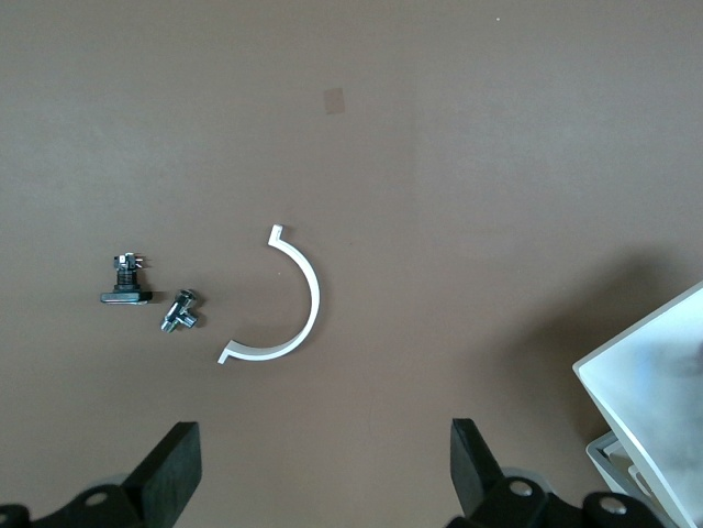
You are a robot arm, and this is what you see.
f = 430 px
the surface at <631, 174> distance from lens ... 20.7in
depth reading for the surface at <346, 428> ... 23.1in
point-to-point distance the surface at <631, 174>–the surface at <346, 428> ... 19.5in
